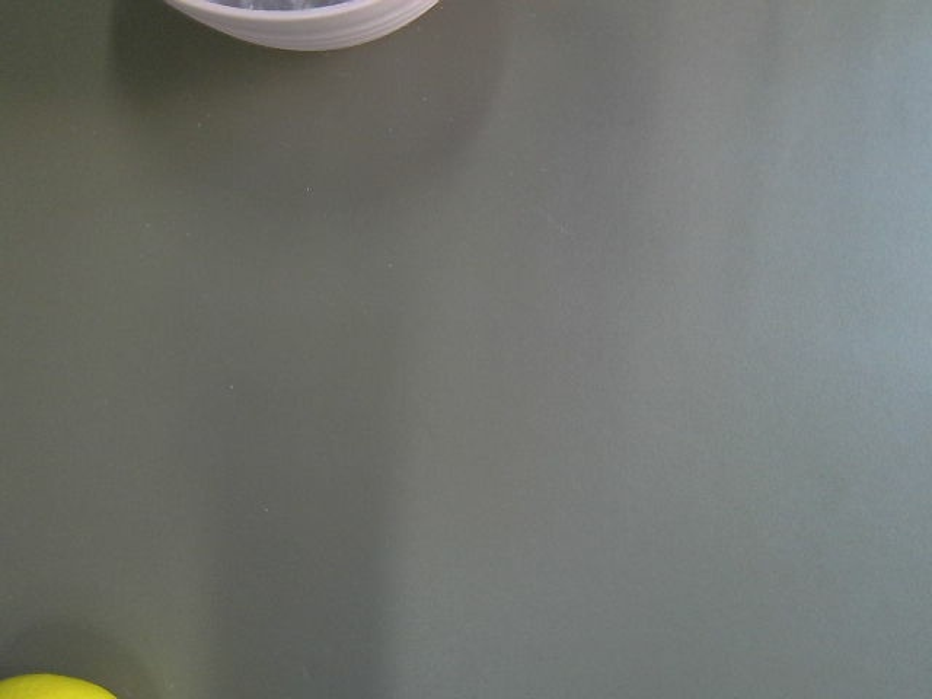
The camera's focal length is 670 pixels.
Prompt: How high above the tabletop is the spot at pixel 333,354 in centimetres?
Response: 0.0 cm

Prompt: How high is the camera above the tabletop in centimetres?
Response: 34.8 cm

